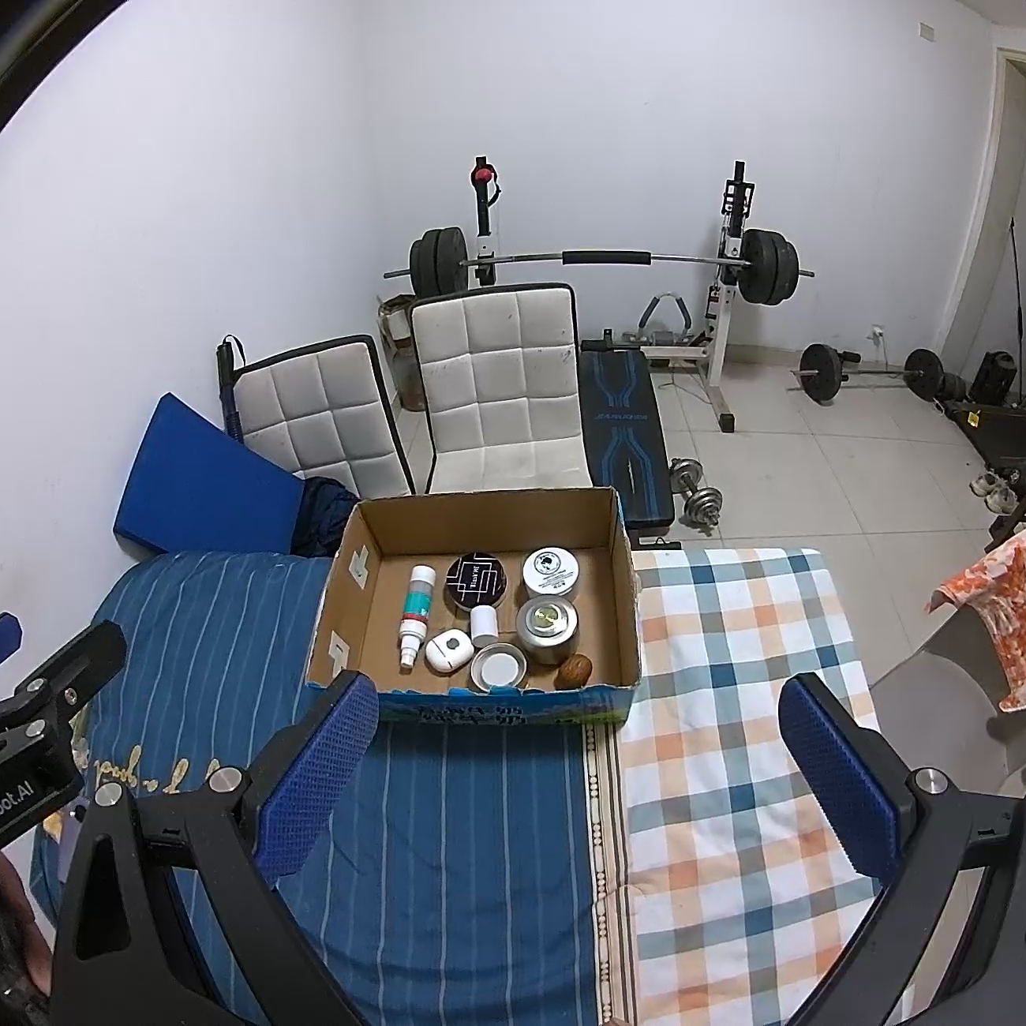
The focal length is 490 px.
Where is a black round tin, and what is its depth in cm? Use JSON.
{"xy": [475, 583], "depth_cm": 59.4}
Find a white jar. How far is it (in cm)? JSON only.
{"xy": [551, 571], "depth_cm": 58.6}
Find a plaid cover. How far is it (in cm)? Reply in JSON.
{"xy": [737, 695], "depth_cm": 51.9}
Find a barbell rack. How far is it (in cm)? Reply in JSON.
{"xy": [604, 258], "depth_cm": 163.3}
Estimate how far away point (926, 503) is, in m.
1.719
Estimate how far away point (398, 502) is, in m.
0.584
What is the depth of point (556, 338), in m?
1.104
